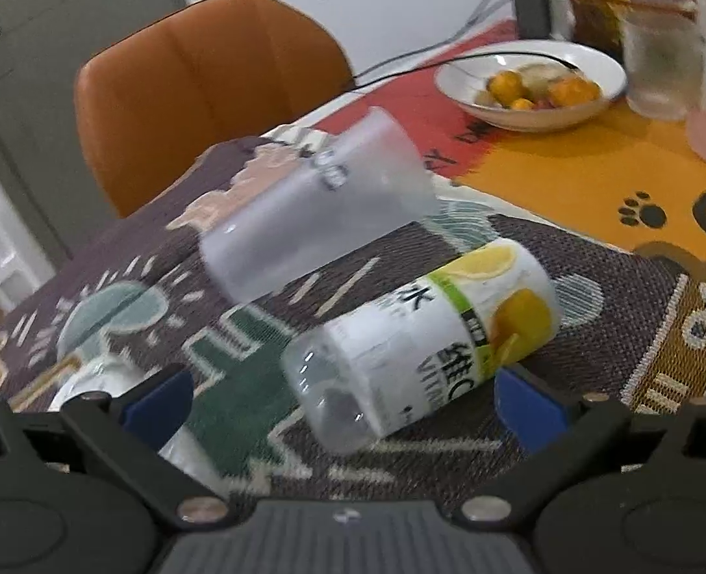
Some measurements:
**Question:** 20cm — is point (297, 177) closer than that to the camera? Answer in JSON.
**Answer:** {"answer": false}

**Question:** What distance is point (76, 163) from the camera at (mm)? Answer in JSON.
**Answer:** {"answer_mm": 1393}

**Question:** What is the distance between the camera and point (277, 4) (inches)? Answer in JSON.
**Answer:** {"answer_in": 28}

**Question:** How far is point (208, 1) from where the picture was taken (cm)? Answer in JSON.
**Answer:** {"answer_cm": 70}

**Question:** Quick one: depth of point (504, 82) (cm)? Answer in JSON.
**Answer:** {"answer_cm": 43}

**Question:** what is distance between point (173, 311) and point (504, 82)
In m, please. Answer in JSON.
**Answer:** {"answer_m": 0.37}

